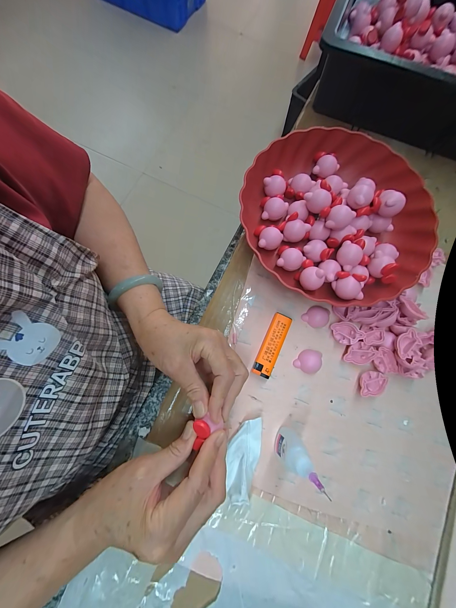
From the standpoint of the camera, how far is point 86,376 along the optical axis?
0.198 m

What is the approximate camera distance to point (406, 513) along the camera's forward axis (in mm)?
250

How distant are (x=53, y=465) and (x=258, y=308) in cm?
25.3

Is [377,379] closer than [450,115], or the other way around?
[377,379]

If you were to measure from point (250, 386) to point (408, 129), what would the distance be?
0.468m

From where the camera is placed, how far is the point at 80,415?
197 mm

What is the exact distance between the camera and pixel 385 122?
0.356 meters

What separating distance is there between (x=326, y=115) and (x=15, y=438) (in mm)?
568

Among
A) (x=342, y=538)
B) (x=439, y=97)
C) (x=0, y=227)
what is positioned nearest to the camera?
(x=0, y=227)

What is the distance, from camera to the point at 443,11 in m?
0.375

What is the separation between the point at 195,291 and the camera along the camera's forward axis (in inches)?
16.65

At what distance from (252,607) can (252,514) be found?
0.078 meters

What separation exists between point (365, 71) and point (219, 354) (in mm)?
428

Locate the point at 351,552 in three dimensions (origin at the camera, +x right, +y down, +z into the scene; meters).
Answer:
(0.132, 0.265, 0.238)

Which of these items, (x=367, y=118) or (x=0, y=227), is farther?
(x=367, y=118)

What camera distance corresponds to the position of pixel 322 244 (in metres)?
0.290

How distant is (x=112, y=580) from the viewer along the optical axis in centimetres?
22.5

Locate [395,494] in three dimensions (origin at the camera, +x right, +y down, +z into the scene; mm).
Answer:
(191, 217, 254)

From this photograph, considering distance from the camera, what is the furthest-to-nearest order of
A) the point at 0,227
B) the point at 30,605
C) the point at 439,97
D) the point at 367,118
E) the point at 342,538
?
the point at 367,118, the point at 439,97, the point at 342,538, the point at 30,605, the point at 0,227

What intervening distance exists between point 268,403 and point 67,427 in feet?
0.665

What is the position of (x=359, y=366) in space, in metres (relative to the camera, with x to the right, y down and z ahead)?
(0.167, 0.079, 0.282)

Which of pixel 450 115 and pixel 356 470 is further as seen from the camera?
pixel 450 115

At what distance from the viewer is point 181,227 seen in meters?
1.430
